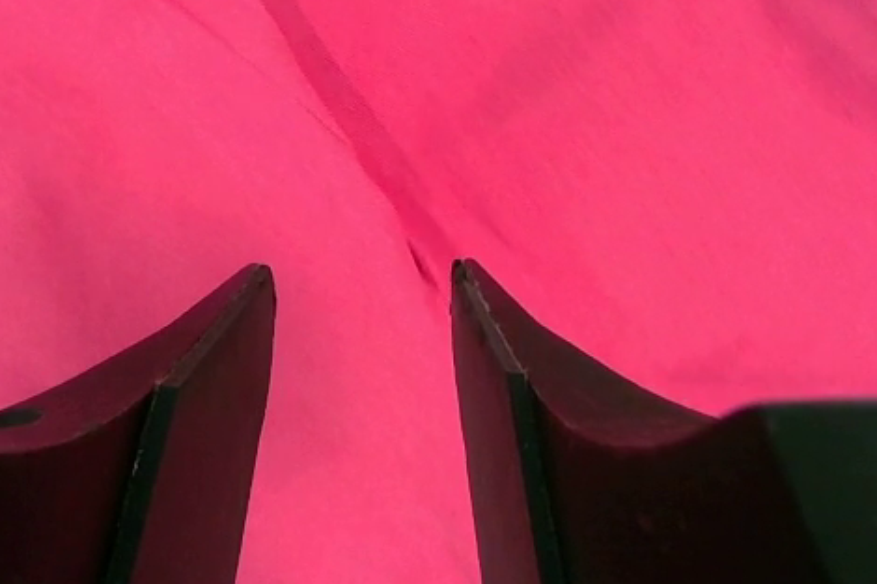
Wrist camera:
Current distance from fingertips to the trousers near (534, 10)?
roughly 6.9 in
